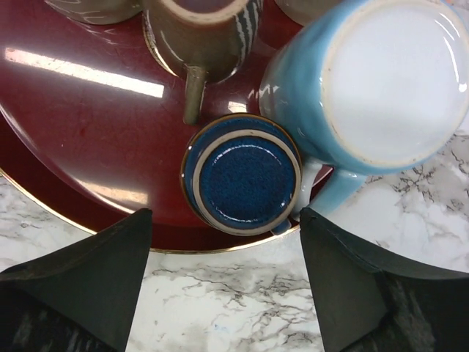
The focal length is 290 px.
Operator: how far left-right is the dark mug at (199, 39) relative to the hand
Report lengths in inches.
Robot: left by 0.4 in
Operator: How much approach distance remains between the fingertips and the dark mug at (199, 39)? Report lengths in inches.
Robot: 1.7 in
